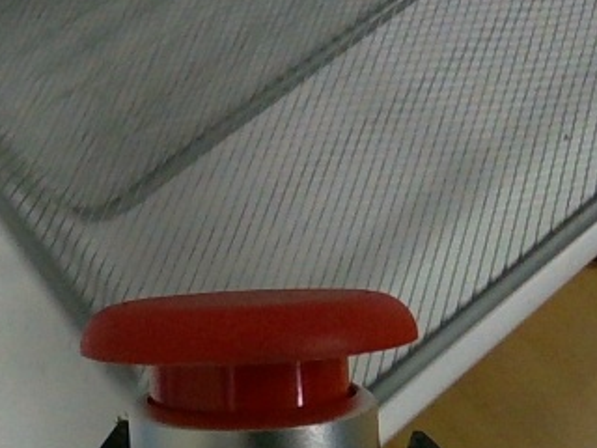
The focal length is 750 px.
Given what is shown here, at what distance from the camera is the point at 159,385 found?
3.22 inches

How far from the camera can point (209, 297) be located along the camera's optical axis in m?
0.09

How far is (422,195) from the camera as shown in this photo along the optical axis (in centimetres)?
27.9

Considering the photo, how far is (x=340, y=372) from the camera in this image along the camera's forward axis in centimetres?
8.4

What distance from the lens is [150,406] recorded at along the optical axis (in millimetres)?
82

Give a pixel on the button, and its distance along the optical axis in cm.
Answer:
(250, 406), 7.8 cm

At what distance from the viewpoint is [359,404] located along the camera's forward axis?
3.28 inches

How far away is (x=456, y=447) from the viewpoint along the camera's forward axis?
99.1 centimetres

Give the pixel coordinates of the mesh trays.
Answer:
(346,55)

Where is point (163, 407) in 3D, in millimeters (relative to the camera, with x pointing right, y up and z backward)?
(-15, -21, -81)

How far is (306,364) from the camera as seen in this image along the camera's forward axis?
8.0 cm

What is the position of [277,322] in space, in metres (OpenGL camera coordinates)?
(-0.002, -0.010, -0.075)
